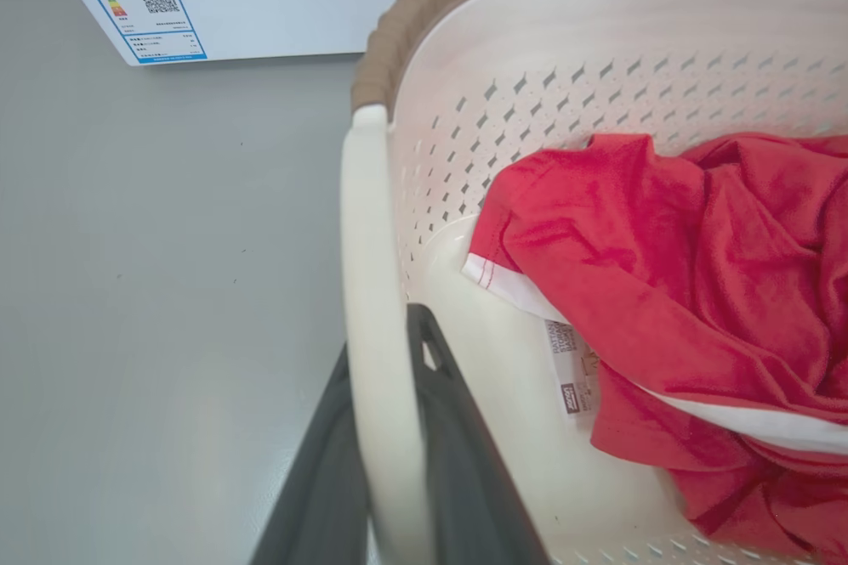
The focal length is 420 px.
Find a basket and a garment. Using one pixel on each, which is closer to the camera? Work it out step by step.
Basket: at (537, 53), depth ≈ 16.8 cm
Garment: at (738, 262), depth ≈ 19.7 cm
Comparison: 16.8 < 19.7
Closer: basket
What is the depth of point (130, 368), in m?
0.232
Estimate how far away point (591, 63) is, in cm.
17.8
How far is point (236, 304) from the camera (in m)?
0.245
